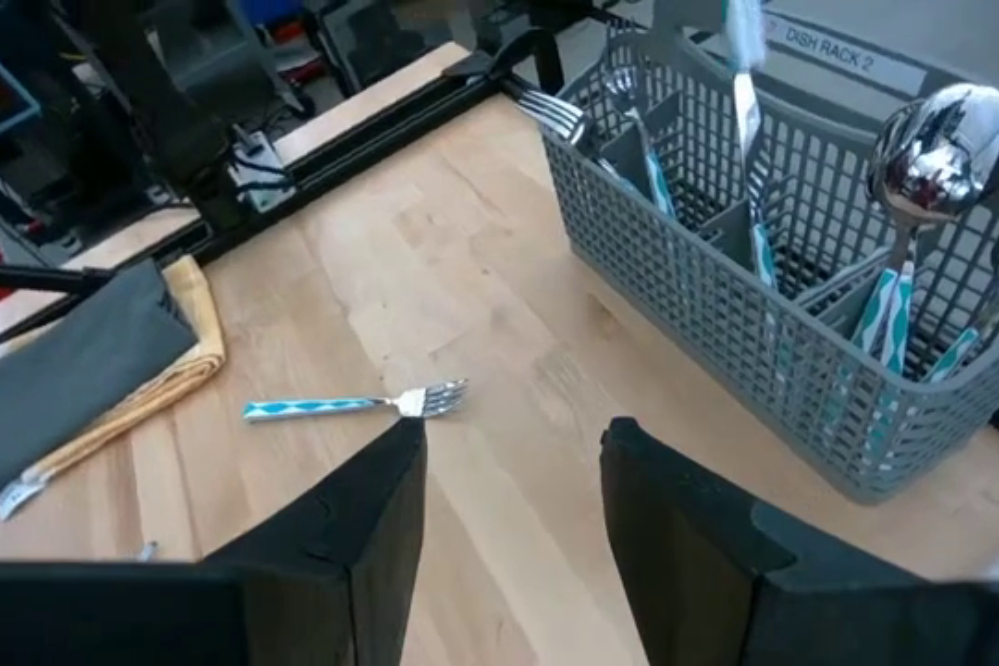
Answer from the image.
If someone slid the silverware at (424, 404) over to the spoon at (938, 148), would it travel up or down in the frame?
up
On screen, relative to the spoon at (938, 148), is the basket at (868, 422) up or down?
down
With the wrist camera held in place, toward which side should the spoon at (938, 148) be moved to centre it horizontally in the image?
left
Which way along the image's horizontal axis does the spoon at (938, 148) need to go to meet the silverware at (424, 404)? Reply with left or right.
left
Move the basket at (868, 422), not the camera: which way, horizontally, gets it centred in the image?
left
In camera depth, does carrying the silverware at (424, 404) to the basket at (868, 422) take it farther from the lens or closer to the lens?
closer
